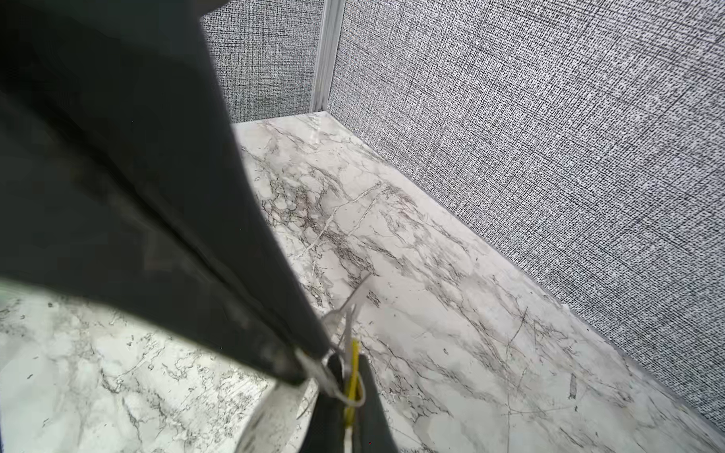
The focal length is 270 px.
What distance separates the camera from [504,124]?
55.0 centimetres

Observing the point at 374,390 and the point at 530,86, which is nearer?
the point at 374,390

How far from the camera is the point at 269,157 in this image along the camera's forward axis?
0.595 metres

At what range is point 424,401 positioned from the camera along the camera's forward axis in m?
0.348

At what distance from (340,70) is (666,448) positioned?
961 millimetres

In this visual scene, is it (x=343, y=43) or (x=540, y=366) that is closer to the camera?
(x=540, y=366)

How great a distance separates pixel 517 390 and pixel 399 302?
19.6cm

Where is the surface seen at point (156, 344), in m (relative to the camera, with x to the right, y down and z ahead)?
(-0.241, 0.128, 0.303)

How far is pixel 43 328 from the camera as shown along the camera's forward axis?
0.281 meters

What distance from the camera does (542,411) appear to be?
1.266 feet

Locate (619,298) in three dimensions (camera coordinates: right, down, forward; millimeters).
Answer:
(468, 123, 512)

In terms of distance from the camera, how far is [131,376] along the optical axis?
27.7 centimetres

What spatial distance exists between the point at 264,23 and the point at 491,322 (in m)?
0.784

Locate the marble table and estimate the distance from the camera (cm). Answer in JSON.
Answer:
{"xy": [435, 279], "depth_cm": 49.2}

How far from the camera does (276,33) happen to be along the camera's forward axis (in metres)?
0.660

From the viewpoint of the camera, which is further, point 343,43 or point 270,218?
point 343,43

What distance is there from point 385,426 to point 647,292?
2.113 feet

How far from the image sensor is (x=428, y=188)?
0.709m
